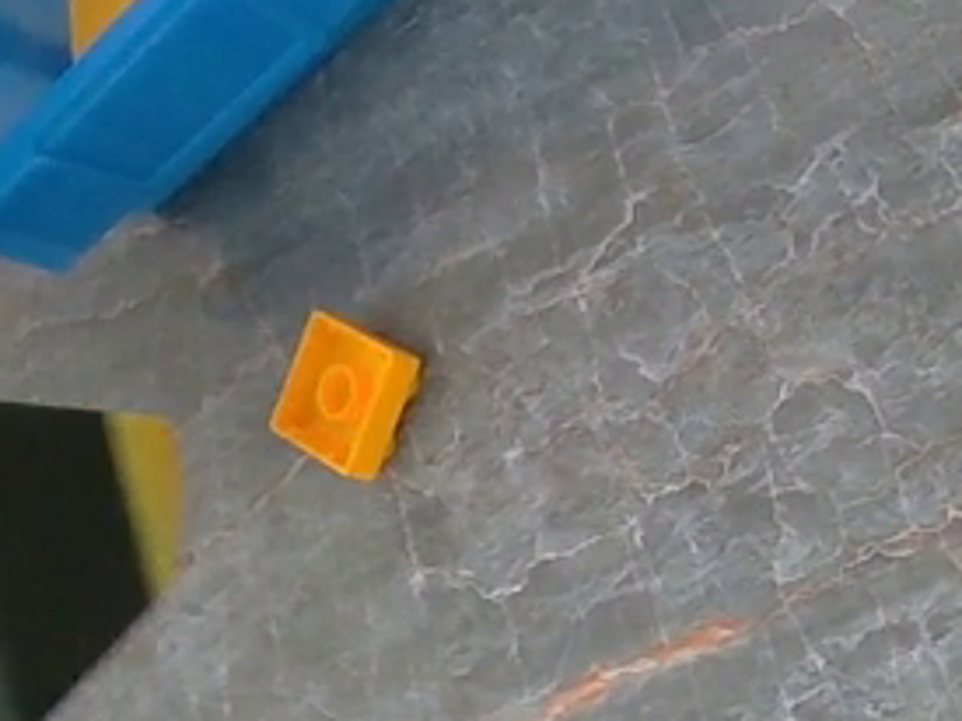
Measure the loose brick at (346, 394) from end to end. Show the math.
Physical span ≈ 3.3 cm
Opposite edges: (320, 461), (370, 334)
Span in the image = sqrt((370 - 320)^2 + (461 - 334)^2) = 136 px
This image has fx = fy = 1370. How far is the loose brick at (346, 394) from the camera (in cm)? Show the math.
Depth = focal length * physical span / span in the image = 1370 * 3.3 / 136 = 33.2 cm
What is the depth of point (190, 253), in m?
0.383
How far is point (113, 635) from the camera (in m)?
0.236
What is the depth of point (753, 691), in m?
0.270
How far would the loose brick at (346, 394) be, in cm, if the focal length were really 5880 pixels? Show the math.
Depth = focal length * physical span / span in the image = 5880 * 3.3 / 136 = 142.7 cm
